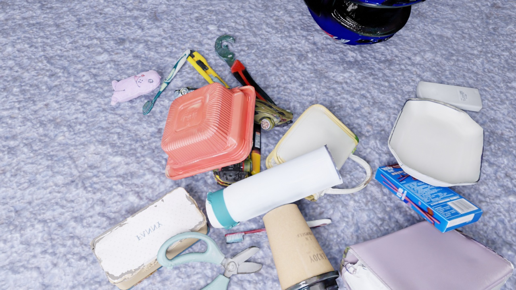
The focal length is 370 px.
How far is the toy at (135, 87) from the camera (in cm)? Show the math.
Edge pixels: (113, 92), (160, 78)
True size parallel to the image plane ≈ 10.2 cm
Size in the image = sqrt((160 - 113)^2 + (92 - 78)^2) = 49 px
Depth = focal length * true size / size in the image = 370 * 10.2 / 49 = 77.0 cm
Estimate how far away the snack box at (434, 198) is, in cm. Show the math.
Edge pixels: (381, 166), (467, 224)
True size parallel to the image plane ≈ 17.8 cm
Size in the image = sqrt((467 - 381)^2 + (224 - 166)^2) = 104 px
Depth = focal length * true size / size in the image = 370 * 17.8 / 104 = 63.3 cm
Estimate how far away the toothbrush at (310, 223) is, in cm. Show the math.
Edge pixels: (226, 239), (330, 222)
True size parallel to the image plane ≈ 18.1 cm
Size in the image = sqrt((330 - 226)^2 + (239 - 222)^2) = 105 px
Depth = focal length * true size / size in the image = 370 * 18.1 / 105 = 63.8 cm
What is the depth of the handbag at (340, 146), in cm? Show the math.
Edge pixels: (290, 127), (362, 188)
True size parallel to the image plane ≈ 17.8 cm
Size in the image = sqrt((362 - 290)^2 + (188 - 127)^2) = 94 px
Depth = focal length * true size / size in the image = 370 * 17.8 / 94 = 70.1 cm
